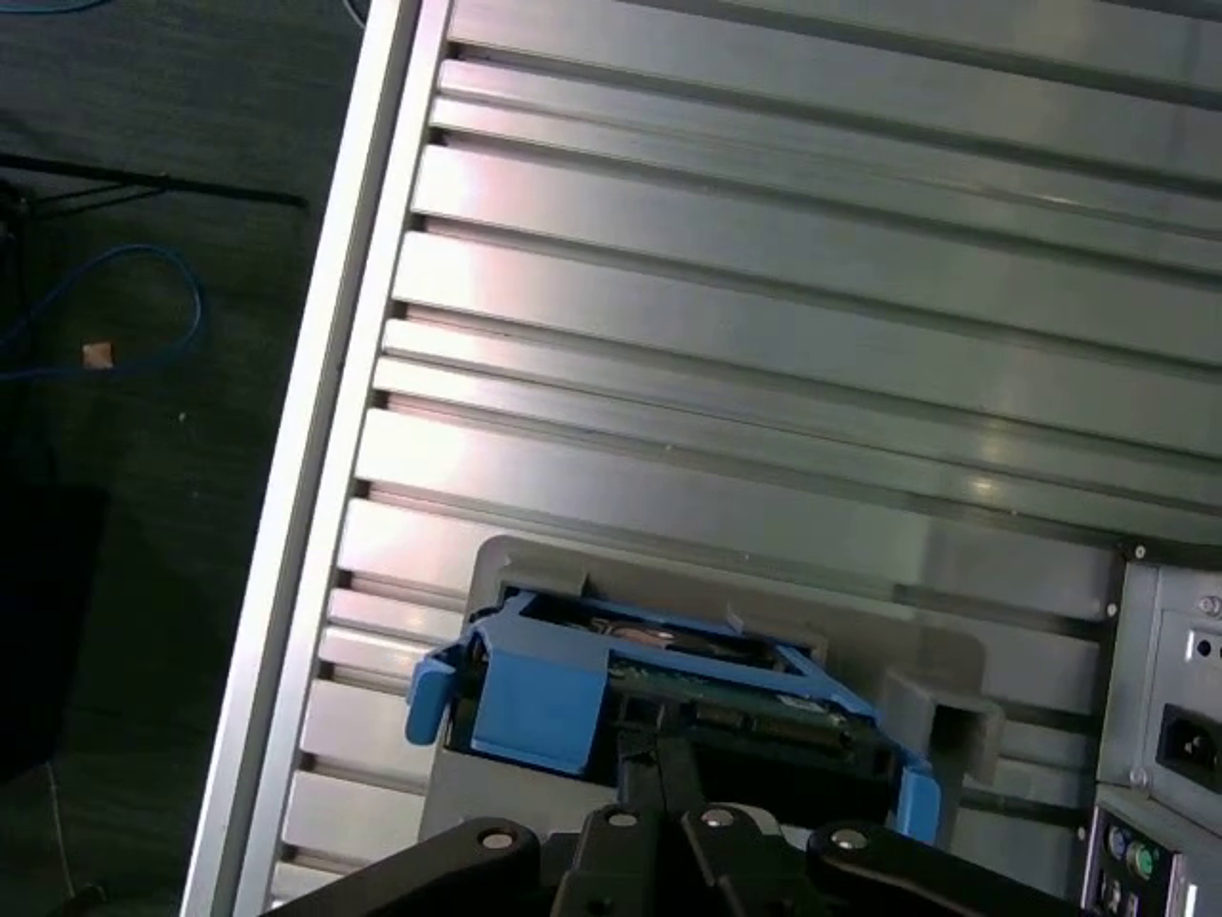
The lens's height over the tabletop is 32.6 centimeters.
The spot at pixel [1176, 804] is 3.4 centimeters above the tabletop.
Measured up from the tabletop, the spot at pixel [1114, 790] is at 1.6 centimeters.
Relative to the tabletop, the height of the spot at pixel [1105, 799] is 1.7 centimeters.
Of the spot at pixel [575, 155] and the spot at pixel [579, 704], the spot at pixel [579, 704] is higher.
